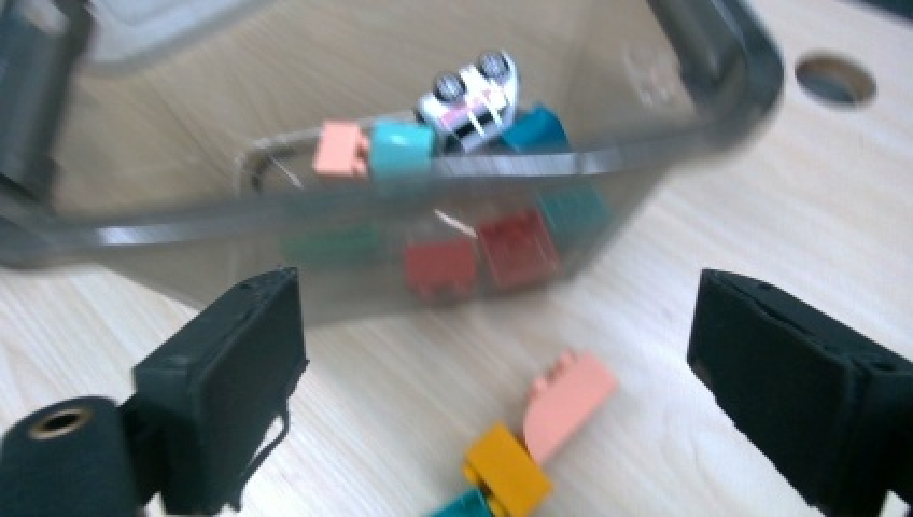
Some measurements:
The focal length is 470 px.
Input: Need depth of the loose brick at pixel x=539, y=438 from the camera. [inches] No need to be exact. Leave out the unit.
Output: 7
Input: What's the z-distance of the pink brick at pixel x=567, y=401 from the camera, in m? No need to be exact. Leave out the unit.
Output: 0.19
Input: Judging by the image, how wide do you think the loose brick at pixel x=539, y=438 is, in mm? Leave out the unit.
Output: 26
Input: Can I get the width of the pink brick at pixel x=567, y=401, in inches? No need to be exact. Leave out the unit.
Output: 1
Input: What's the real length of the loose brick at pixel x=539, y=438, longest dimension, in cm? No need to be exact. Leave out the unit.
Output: 5
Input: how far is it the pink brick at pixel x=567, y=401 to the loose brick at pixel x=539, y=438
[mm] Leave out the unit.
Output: 19
